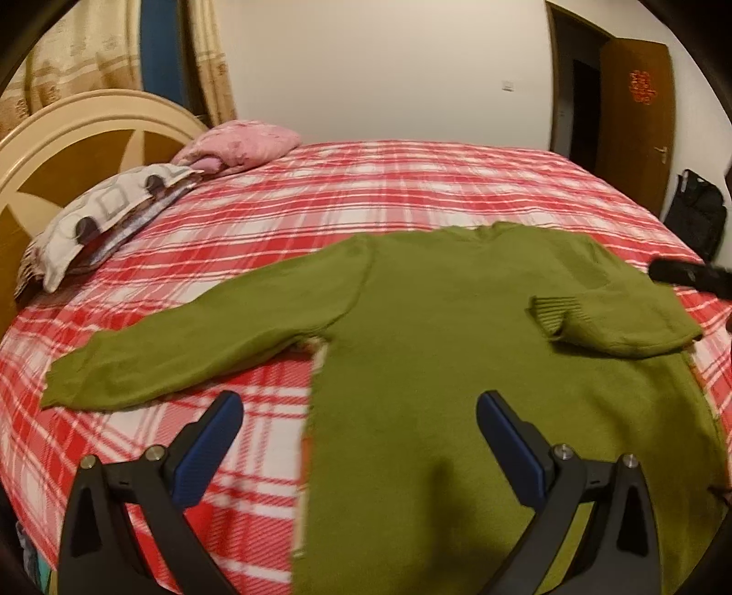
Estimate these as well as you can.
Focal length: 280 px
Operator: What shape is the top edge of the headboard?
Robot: Curved
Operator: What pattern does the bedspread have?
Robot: Red and white plaid
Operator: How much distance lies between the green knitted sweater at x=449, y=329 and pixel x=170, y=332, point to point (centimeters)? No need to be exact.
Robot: About 25 cm
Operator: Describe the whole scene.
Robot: A green long-sleeved top is laid out on a bed, with one sleeve stretched out and the other folded over its front. Pillows rest near the headboard on the left, and a brown door stands open at the back right. Dark gripper fingers with blue pads reach in from the bottom of the view.
